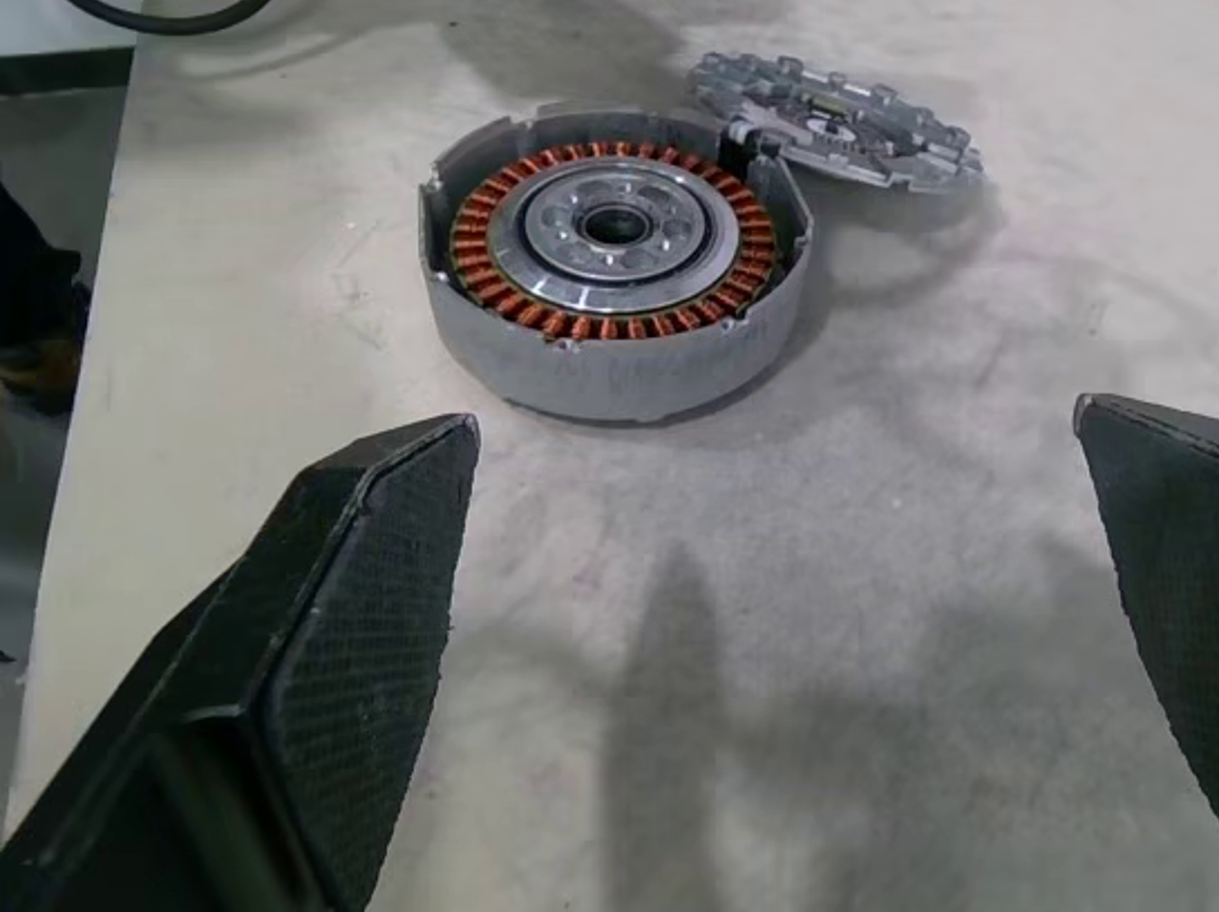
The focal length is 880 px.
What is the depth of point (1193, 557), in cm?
7.9
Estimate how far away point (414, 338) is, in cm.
22.1
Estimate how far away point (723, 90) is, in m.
0.27
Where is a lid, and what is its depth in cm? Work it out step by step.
Position in the image: (853, 130)
Opposite edges: (690, 79), (981, 168)
Size in the image = sqrt((981 - 690)^2 + (168 - 79)^2) = 304 px
Physical size: about 9.3 cm
Distance from the camera = focal length * physical size / size in the image = 880 * 9.3 / 304 = 26.9 cm
